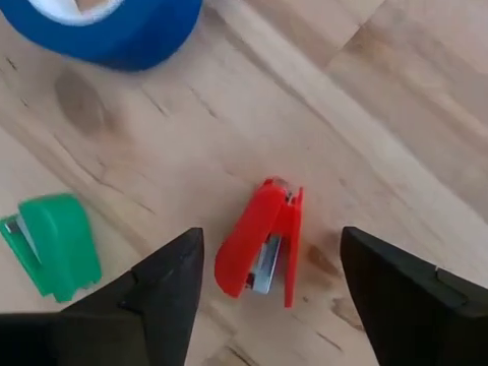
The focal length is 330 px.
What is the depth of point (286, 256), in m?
0.12
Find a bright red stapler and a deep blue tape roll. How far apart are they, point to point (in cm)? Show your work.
Bright red stapler: at (260, 242), depth: about 10.5 cm
Deep blue tape roll: at (118, 24), depth: about 9.3 cm
Difference in the image plane: about 7.6 cm
Depth difference = 10.5 - 9.3 = 1.2 cm
Total distance = sqrt(difference in the image plane^2 + depth difference^2) = sqrt(7.6^2 + 1.2^2) = 7.7 cm
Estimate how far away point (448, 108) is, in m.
0.10
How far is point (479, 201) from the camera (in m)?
0.10
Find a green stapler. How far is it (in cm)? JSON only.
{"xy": [52, 244], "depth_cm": 11.6}
